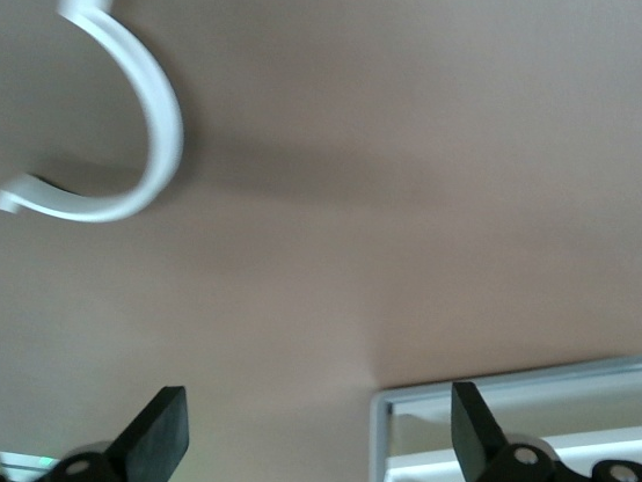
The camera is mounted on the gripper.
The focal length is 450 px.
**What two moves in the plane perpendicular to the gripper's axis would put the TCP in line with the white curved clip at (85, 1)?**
6.1 inches to the left and 7.5 inches up.

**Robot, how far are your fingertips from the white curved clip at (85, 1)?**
10.9 inches.

